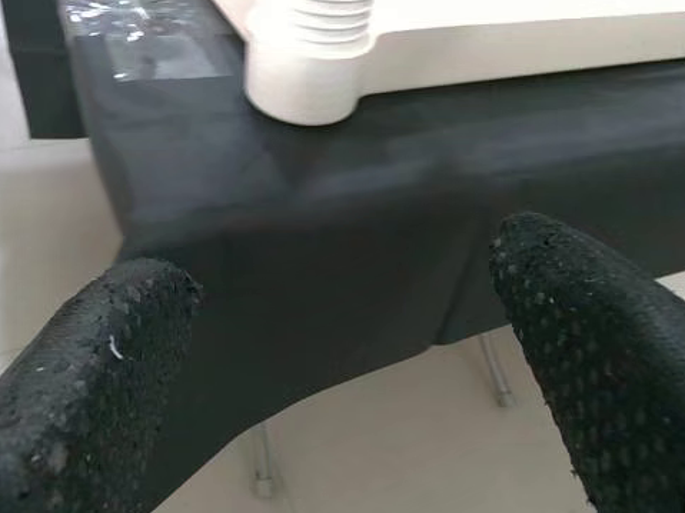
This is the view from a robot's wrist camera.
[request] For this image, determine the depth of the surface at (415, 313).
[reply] 31.2 cm.
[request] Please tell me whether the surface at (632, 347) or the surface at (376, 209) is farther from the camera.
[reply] The surface at (376, 209).
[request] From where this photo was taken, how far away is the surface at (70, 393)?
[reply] 6.3 cm.
